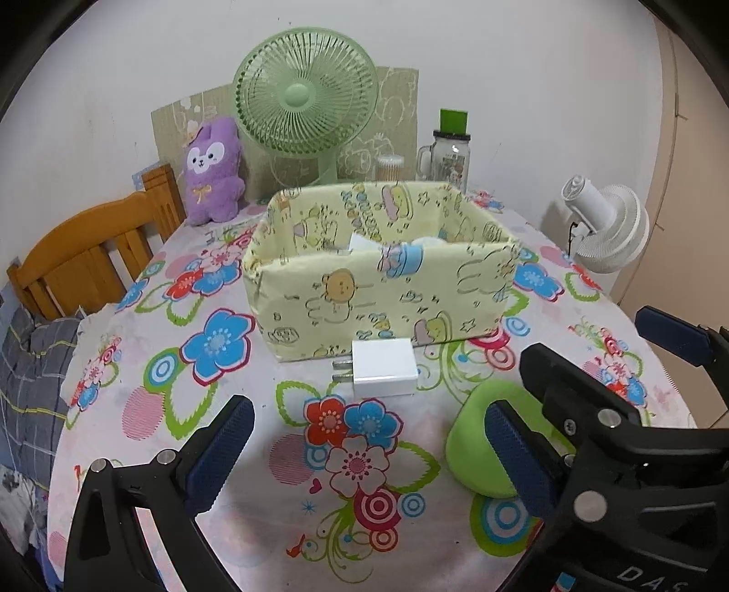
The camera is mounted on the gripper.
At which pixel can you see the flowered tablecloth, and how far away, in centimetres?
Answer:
151,410, 18.7 cm
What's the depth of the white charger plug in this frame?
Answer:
19.3 cm
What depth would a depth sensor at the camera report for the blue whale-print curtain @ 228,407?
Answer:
I can't answer that: there isn't a blue whale-print curtain in the photo.
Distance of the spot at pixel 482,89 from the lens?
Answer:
45.2 cm
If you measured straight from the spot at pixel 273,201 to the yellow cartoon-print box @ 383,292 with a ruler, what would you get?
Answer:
15.5 cm
